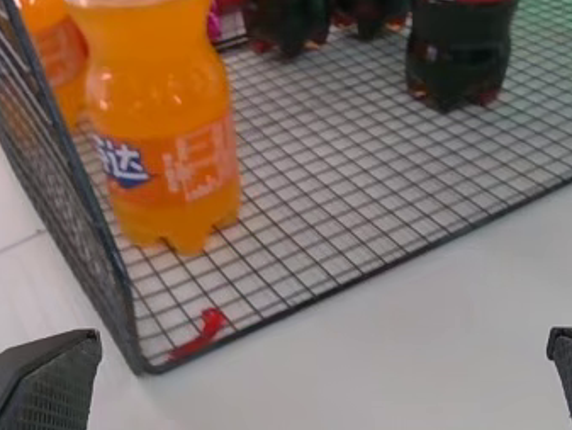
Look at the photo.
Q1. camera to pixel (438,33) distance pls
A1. approximately 38.3cm

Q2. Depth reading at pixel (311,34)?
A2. approximately 46.7cm

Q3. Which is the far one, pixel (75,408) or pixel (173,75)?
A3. pixel (173,75)

